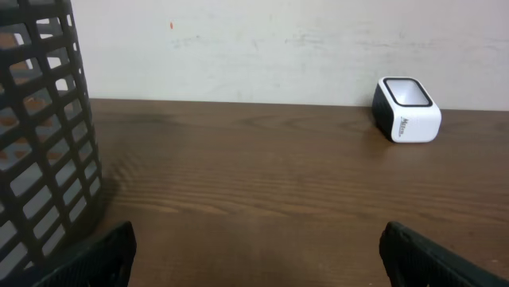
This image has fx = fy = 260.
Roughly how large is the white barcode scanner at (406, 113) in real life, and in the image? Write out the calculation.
Real size: about 12.7 cm
Edge pixels: (406, 77), (406, 142)
Size in the image = 142 - 77 = 65 px
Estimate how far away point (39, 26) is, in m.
0.209
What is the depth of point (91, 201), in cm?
29.1
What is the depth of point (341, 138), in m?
0.477
